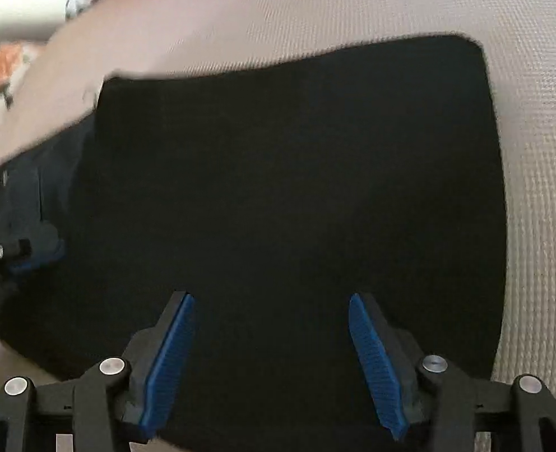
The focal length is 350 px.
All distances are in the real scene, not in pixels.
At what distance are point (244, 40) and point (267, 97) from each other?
0.081 meters

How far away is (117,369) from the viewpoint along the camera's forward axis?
0.072 metres

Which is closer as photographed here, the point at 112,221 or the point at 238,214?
the point at 238,214

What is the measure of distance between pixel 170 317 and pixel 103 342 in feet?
0.326

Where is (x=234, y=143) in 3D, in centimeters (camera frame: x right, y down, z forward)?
(-2.2, -4.2, 17.1)

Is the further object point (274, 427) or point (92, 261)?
point (92, 261)

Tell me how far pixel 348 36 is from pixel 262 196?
0.374ft

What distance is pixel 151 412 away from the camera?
64 millimetres

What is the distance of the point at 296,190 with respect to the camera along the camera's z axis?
0.482 ft

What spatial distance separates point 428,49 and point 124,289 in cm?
20.0

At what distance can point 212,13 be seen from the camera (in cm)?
25.8

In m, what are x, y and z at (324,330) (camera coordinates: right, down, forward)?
(0.017, 0.039, 0.123)

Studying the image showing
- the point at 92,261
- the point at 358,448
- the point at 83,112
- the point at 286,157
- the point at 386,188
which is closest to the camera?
the point at 358,448

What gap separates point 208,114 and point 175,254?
81 millimetres

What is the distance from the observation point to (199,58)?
235 millimetres

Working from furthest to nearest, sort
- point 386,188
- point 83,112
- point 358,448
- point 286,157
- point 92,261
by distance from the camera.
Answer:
1. point 83,112
2. point 92,261
3. point 286,157
4. point 386,188
5. point 358,448

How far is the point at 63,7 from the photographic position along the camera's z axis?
0.582 m

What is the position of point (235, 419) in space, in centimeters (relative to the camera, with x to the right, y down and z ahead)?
(-1.7, 7.7, 12.1)

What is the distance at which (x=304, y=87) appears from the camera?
16.5cm

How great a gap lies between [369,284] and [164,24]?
319 mm

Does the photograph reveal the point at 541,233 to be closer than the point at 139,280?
Yes

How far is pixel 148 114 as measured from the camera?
20.7 cm

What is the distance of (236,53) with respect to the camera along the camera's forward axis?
0.710 feet
